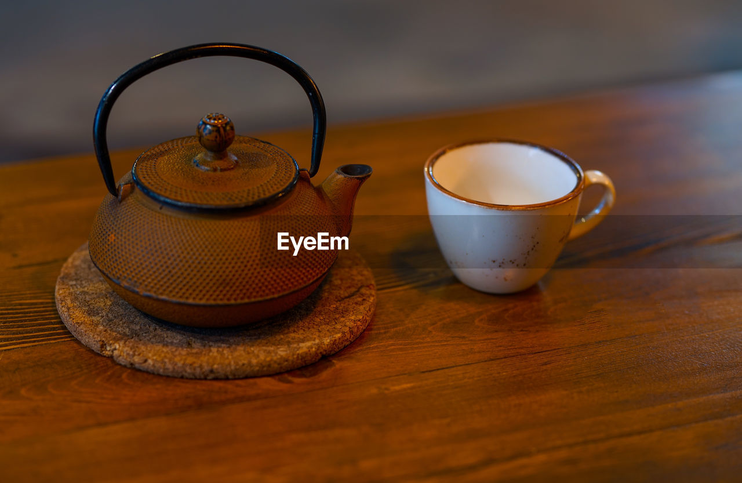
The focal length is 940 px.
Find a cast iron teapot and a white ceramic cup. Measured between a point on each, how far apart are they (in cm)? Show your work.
Cast iron teapot: pixel (217, 213), depth ≈ 50.8 cm
White ceramic cup: pixel (508, 210), depth ≈ 55.2 cm
Difference across the image ≈ 16.3 cm
Depth difference = 55.2 - 50.8 = 4.4 cm
Total distance = sqrt(difference across the image^2 + depth difference^2) = sqrt(16.3^2 + 4.4^2) = 16.9 cm
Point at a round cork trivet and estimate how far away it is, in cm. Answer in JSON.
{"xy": [217, 345], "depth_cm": 53.6}
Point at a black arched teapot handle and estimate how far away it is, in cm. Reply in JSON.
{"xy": [206, 53], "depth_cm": 52.1}
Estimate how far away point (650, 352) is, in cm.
56.2
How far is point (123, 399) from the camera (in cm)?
51.4
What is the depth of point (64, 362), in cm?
53.9
